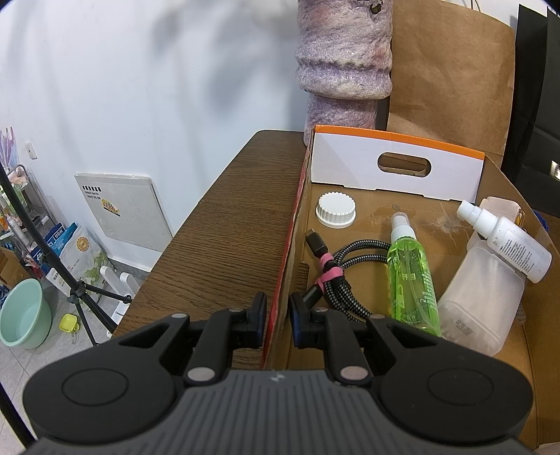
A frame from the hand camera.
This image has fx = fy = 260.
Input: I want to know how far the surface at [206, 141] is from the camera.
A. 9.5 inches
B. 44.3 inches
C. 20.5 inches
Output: C.
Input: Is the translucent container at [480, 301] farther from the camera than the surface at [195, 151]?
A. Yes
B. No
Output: B.
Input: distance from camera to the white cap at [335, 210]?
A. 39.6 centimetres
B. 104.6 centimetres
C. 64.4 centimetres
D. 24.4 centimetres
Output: D.
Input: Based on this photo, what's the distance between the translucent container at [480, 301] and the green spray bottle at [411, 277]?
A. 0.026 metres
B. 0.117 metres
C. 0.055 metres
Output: C.
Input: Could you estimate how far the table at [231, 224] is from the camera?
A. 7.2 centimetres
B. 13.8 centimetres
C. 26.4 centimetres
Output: C.
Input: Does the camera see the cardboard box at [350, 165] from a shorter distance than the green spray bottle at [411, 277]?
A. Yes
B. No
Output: B.
